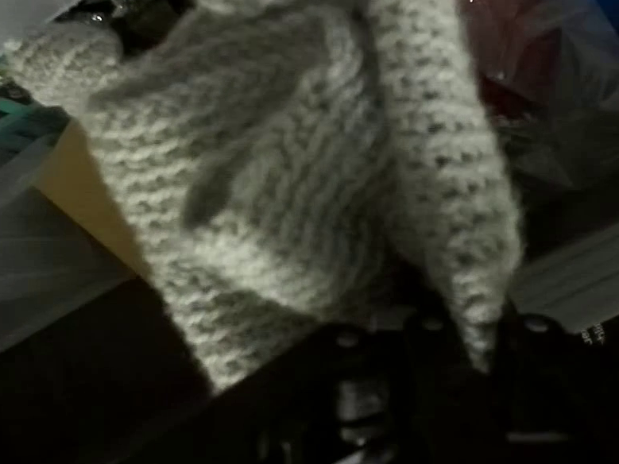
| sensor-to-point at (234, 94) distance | 14 centimeters |
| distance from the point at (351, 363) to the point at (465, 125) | 5 centimeters |
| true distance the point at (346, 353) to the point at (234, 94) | 7 centimeters |
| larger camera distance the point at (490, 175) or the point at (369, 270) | The point at (369, 270) |
